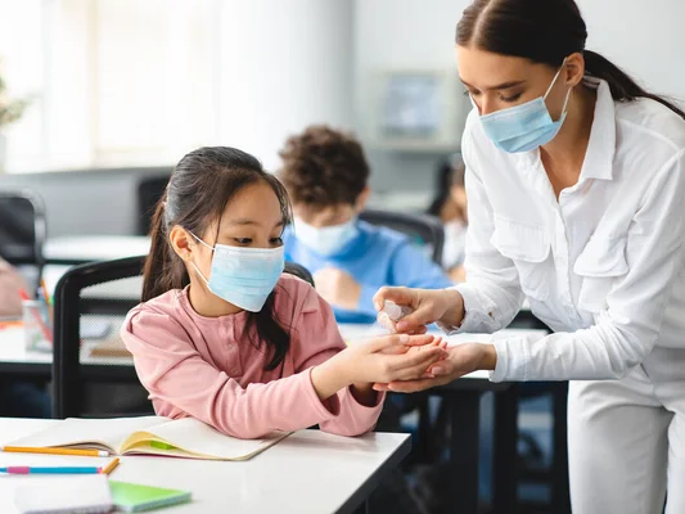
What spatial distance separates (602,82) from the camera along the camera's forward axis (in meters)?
1.80

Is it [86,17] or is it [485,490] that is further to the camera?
[86,17]

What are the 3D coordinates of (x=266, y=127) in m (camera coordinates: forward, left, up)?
(4.72, 0.33, 0.57)

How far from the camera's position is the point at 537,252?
6.18 feet

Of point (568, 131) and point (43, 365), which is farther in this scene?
point (43, 365)

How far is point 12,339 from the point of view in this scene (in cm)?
266

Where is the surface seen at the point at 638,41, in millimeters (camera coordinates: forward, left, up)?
(4884, -1336, 973)

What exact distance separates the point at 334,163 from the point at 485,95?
133cm

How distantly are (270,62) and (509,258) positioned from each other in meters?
2.88

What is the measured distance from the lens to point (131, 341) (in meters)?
1.69

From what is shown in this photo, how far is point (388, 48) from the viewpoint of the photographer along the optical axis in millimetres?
7916

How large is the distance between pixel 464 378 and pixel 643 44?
3.11 metres

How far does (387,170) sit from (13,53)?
3233 mm

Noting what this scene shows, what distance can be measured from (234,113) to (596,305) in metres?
3.15

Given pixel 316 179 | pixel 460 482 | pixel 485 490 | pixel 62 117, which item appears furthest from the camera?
pixel 62 117

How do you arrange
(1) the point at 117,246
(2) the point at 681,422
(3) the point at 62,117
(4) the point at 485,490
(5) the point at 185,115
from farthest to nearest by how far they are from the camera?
1. (5) the point at 185,115
2. (3) the point at 62,117
3. (1) the point at 117,246
4. (4) the point at 485,490
5. (2) the point at 681,422

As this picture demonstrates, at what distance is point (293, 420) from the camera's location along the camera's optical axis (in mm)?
1576

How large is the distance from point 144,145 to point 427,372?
5418mm

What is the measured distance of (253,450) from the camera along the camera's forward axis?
59.7 inches

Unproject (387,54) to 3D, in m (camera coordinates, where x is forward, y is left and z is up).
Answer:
(7.92, -0.33, 1.49)

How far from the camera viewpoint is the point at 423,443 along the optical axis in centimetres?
299

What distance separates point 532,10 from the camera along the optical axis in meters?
1.67

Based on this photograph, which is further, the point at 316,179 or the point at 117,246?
the point at 117,246
